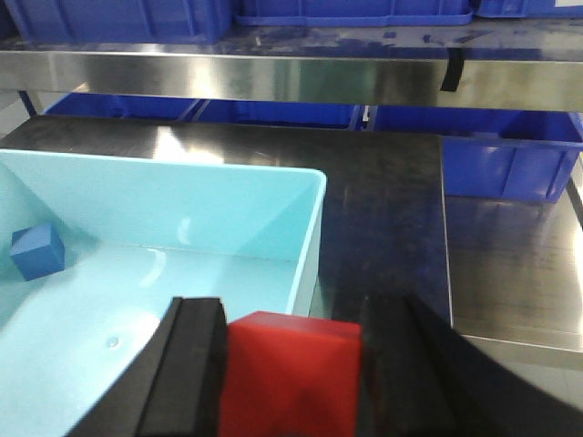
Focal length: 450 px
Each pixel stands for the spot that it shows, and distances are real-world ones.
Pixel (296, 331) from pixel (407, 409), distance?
Around 4.1 cm
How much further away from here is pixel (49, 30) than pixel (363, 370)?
Around 56.1 cm
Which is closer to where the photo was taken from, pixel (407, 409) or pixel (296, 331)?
Pixel (407, 409)
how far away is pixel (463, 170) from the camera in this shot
Around 109.6 cm
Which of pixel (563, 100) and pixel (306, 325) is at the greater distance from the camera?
Pixel (563, 100)
